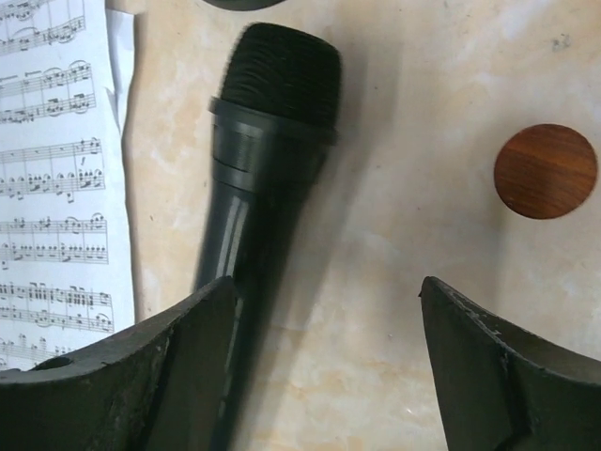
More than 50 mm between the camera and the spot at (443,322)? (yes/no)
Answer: yes
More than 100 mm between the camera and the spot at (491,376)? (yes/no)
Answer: no
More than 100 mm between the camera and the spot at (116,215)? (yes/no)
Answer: yes
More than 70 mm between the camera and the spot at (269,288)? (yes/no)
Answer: yes
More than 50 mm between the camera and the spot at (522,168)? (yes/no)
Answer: yes
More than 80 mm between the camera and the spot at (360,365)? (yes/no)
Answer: yes
